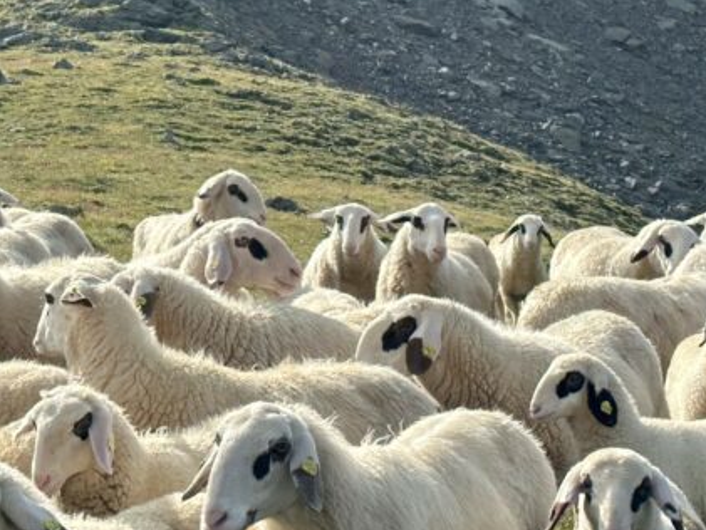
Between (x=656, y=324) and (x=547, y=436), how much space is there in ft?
15.8

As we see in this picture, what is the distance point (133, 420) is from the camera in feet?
37.0

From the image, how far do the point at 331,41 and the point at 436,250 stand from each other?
53.0 m

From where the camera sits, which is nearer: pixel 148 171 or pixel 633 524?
pixel 633 524

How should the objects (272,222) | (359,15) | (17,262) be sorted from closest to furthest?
(17,262)
(272,222)
(359,15)

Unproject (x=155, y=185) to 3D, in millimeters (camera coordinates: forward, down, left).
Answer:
(32437, -1660, 4125)

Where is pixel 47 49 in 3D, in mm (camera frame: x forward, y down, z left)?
(49471, -6901, 9768)

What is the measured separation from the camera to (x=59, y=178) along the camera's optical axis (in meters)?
32.2

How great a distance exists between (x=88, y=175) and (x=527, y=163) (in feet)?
65.1

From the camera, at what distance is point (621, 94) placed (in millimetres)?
70455

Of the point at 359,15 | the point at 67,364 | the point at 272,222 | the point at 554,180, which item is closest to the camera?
the point at 67,364

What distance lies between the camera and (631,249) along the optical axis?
19.4 m

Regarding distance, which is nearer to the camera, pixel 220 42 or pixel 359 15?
pixel 220 42

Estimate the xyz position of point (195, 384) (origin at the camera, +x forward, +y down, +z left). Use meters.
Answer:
(11.33, 0.87, 1.14)

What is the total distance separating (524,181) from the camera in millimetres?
44756

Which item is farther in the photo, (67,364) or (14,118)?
(14,118)

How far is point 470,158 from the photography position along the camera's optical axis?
4610 cm

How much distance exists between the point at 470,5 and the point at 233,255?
2530 inches

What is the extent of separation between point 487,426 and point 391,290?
6569 millimetres

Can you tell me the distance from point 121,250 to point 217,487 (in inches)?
693

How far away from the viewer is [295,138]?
139 ft

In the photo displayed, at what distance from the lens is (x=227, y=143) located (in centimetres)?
4001

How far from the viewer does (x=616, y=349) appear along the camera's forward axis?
1341 centimetres
